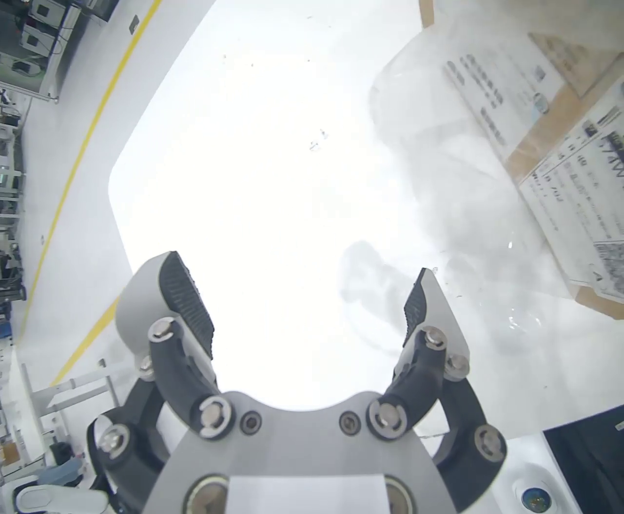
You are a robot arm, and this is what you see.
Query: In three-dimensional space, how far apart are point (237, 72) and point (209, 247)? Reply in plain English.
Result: The distance from point (237, 72) to point (209, 247) is 22.7 cm.
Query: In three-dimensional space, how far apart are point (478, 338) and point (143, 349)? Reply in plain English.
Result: The distance from point (478, 338) to point (143, 349) is 22.4 cm.
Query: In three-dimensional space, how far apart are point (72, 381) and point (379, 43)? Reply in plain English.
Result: The distance from point (72, 381) to point (379, 43) is 196.0 cm.
